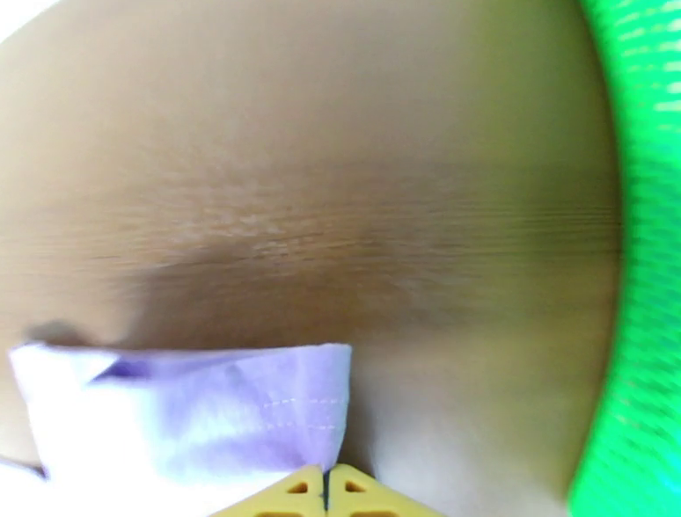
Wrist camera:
Work out how far the surface at x=433, y=229 is from the camera's viewpoint.
(A) 5.8 cm
(B) 12.0 cm
Answer: (B) 12.0 cm
Measure the straight-line distance from the surface at x=360, y=22 to the surface at x=233, y=481.
(A) 27.9 cm
(B) 17.7 cm
Answer: (B) 17.7 cm
Tell me the distance between the surface at x=592, y=114 and the surface at x=174, y=390.
(A) 19.6 cm
(B) 9.1 cm
Answer: (A) 19.6 cm
From the camera, how far is the surface at x=233, y=481?
(A) 5.7 cm
(B) 11.8 cm
(C) 2.7 cm
Answer: (B) 11.8 cm
Could you estimate how far the surface at x=165, y=480 is from the camera?
(A) 19.2 cm
(B) 12.1 cm
Answer: (B) 12.1 cm
Camera distance of the surface at x=174, y=390?
(A) 52.4 cm
(B) 5.6 cm
(C) 11.7 cm
(D) 24.8 cm
Answer: (C) 11.7 cm
